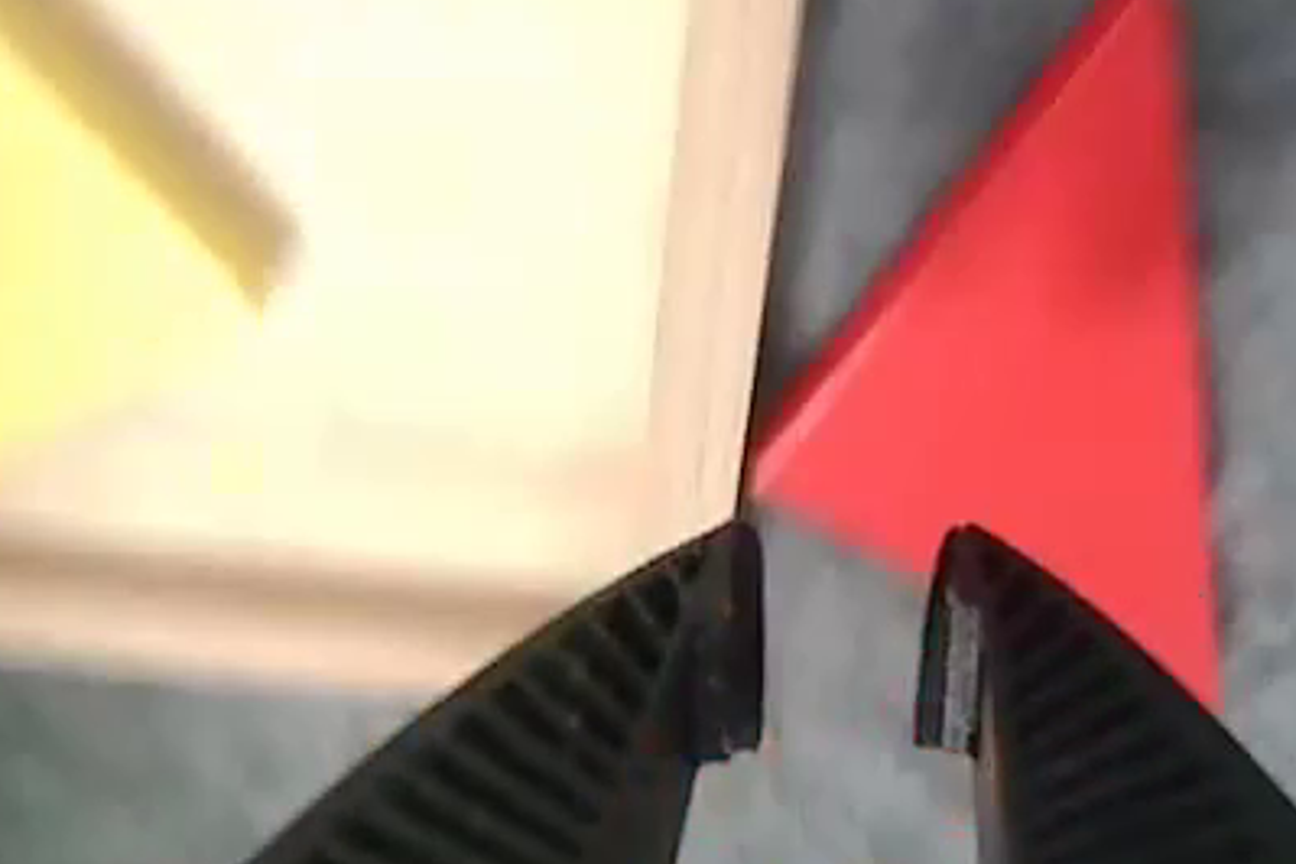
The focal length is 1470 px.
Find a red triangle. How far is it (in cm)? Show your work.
Position in the image: (1011, 384)
Opposite edges: (831, 347), (1201, 331)
Span in the image = sqrt((1201 - 831)**2 + (347 - 331)**2) = 370 px
Real span ~ 4.1 cm
Distance from the camera = focal length * real span / span in the image = 1470 * 4.1 / 370 = 16.3 cm
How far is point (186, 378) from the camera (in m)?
0.174
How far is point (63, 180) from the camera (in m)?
0.160
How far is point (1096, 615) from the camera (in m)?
0.115
